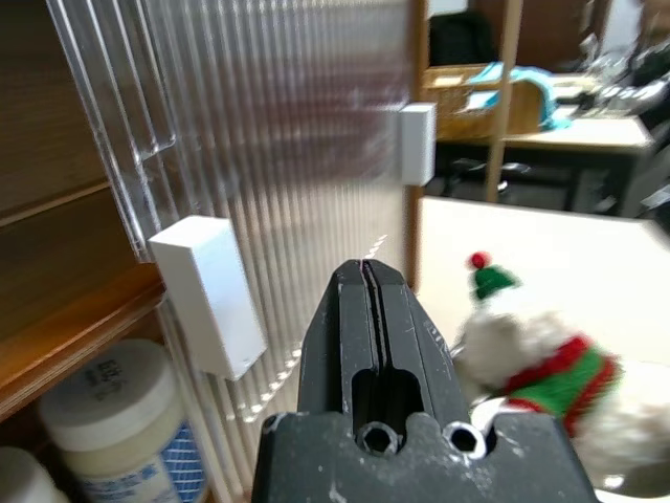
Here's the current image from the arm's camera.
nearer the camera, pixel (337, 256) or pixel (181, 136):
Pixel (181, 136)
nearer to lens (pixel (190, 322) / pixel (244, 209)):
Pixel (190, 322)
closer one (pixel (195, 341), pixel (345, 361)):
Pixel (345, 361)
